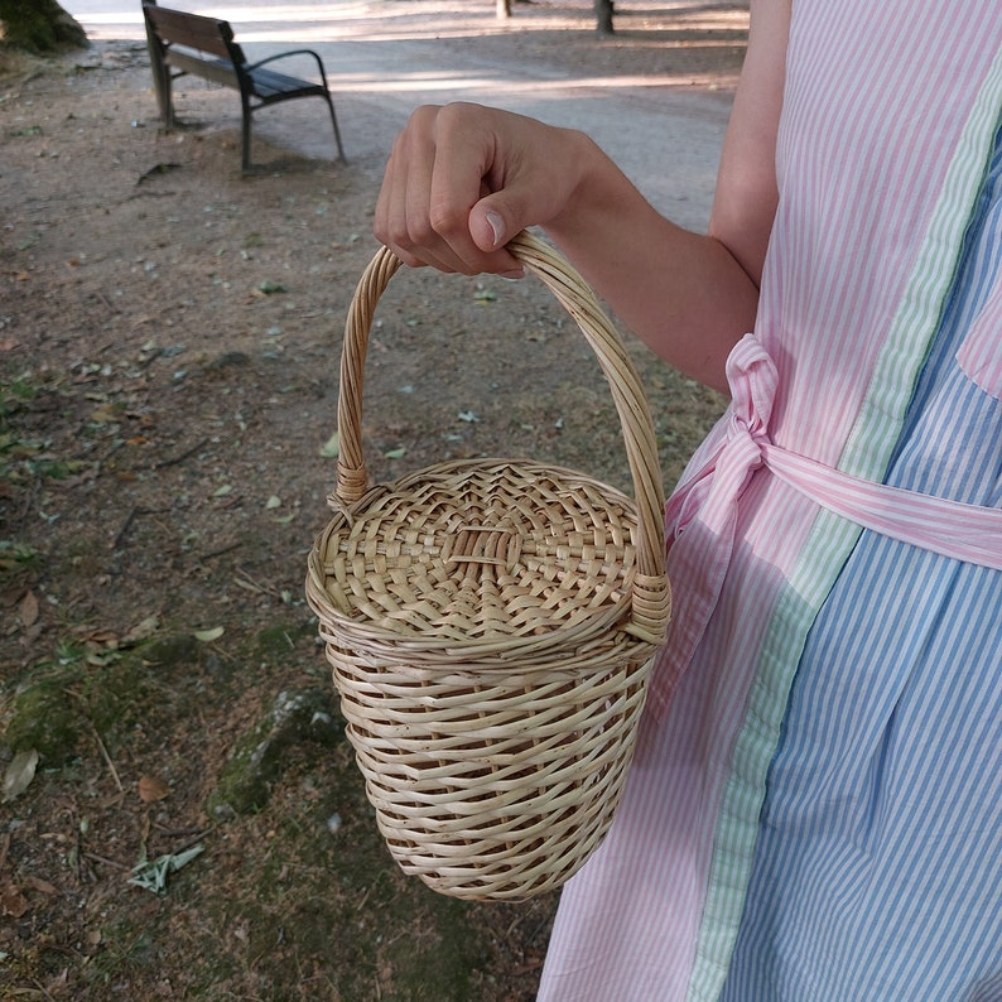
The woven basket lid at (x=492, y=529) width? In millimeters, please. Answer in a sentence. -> Edge to edge, the woven basket lid at (x=492, y=529) spans 174mm.
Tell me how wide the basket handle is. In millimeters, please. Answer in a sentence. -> The physical width of the basket handle comes out to 160mm.
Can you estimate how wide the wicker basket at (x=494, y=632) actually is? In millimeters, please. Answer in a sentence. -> Edge to edge, the wicker basket at (x=494, y=632) spans 151mm.
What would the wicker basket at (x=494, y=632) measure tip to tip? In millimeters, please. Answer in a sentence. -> The span of the wicker basket at (x=494, y=632) along its longest direction is 295mm.
